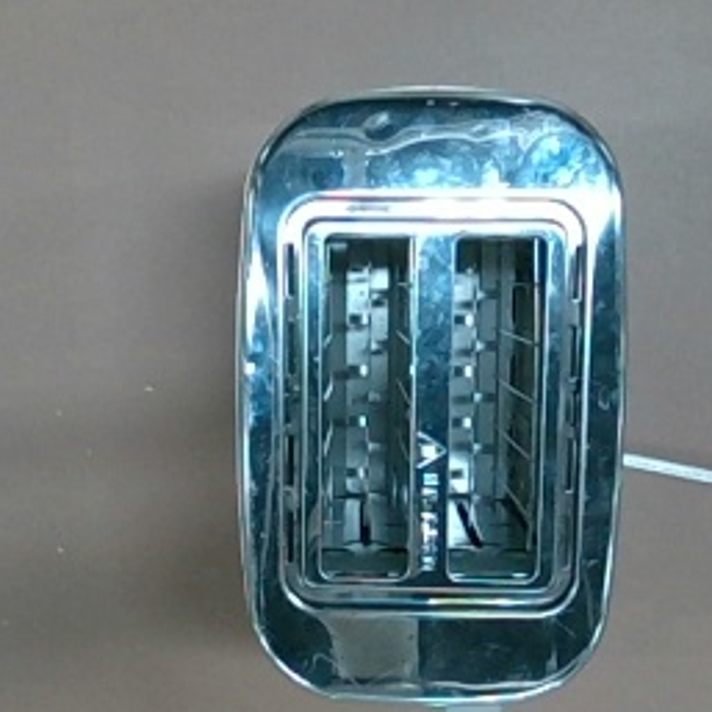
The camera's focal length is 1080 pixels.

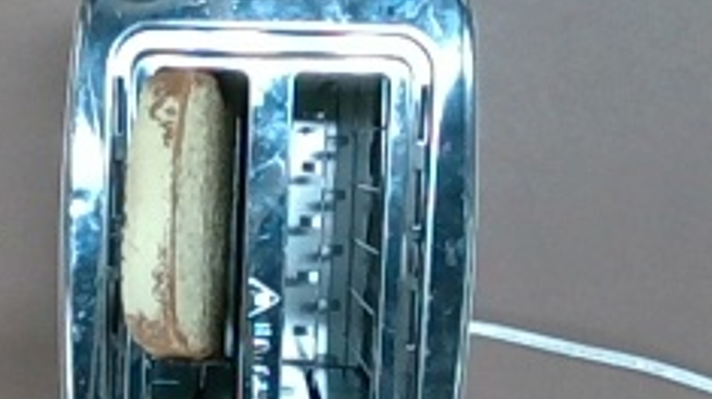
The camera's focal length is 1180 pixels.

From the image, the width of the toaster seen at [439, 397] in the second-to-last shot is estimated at 152 mm.
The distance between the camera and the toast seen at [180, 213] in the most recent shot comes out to 426 mm.
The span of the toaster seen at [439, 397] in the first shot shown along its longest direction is 245 mm.
